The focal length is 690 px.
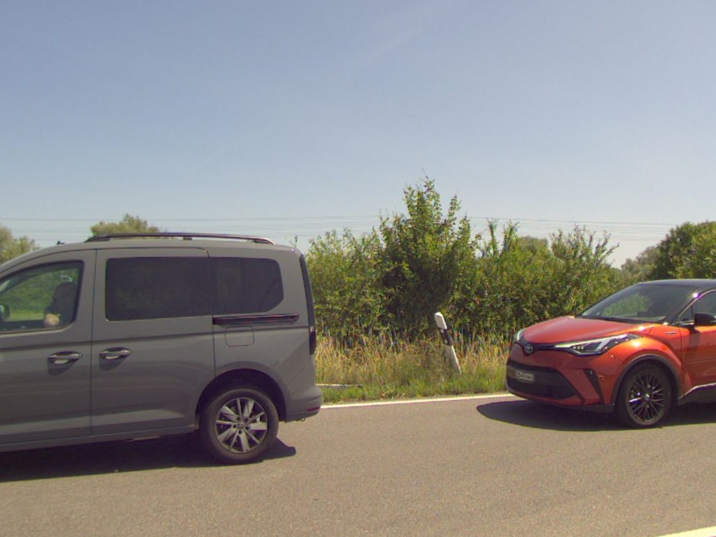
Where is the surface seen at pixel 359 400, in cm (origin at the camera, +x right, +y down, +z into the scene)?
(1, 154, 839)

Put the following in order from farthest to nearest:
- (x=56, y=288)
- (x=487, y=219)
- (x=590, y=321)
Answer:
(x=487, y=219)
(x=590, y=321)
(x=56, y=288)

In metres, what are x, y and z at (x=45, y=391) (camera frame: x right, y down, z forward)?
(-2.34, 0.88, 5.09)

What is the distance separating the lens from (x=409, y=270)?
19.1m

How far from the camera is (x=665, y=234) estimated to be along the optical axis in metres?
48.9

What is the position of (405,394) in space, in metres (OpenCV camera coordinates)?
(0.59, 1.54, 8.81)

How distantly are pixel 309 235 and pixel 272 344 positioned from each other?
39.9 ft

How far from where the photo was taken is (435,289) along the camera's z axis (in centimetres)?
1935

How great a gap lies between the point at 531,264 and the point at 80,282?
16.8 metres

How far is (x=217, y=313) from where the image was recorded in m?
5.73

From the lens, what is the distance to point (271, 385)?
5849 millimetres

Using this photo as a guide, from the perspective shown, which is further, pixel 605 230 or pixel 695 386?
pixel 605 230

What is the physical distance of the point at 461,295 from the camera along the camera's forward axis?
19.7m

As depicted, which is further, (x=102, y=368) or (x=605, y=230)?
(x=605, y=230)

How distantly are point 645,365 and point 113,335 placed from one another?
5333mm

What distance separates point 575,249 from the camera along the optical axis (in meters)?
20.8

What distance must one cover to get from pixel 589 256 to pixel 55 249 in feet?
59.6

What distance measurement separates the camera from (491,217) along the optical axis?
19966 mm

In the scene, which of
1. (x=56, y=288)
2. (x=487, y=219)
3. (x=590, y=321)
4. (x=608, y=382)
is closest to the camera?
(x=56, y=288)

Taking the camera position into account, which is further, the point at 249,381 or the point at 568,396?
the point at 568,396

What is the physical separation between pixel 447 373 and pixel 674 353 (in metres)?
3.14

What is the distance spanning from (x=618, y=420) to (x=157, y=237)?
16.6 ft

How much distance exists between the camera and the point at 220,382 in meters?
5.65
